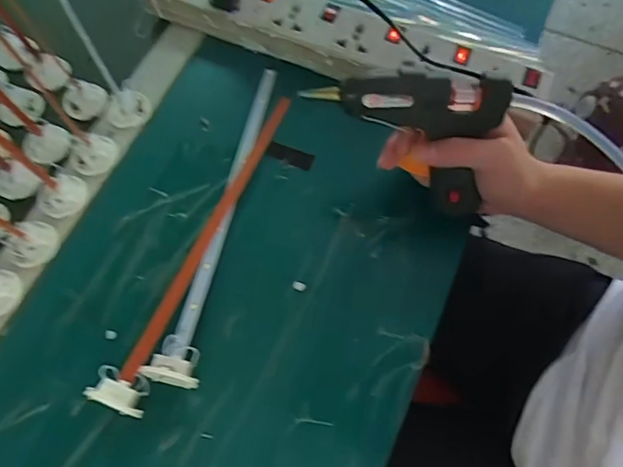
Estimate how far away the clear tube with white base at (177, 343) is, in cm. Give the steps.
Edges: (265, 70), (183, 388)
True size ≈ 26.5 cm
Size in the image = √((265 - 183)² + (388 - 70)²) = 328 px
Focal length ≈ 480 px
Distance from the camera = focal length · true size / size in the image = 480 · 26.5 / 328 = 38.8 cm
